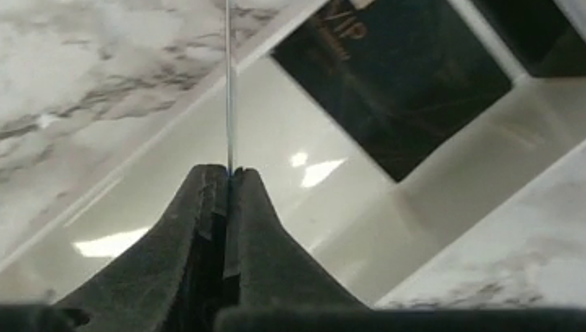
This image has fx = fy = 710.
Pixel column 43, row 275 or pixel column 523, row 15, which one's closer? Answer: Pixel column 523, row 15.
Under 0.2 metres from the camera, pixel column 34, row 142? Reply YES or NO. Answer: NO.
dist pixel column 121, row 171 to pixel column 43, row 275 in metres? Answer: It's about 0.064 metres.
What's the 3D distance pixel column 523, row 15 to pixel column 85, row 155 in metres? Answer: It comes to 0.200 metres.
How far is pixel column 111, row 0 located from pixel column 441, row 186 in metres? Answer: I get 0.164 metres.
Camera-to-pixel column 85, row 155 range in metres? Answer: Roughly 0.321 metres.
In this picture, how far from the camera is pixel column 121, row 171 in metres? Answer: Depth: 0.324 metres.
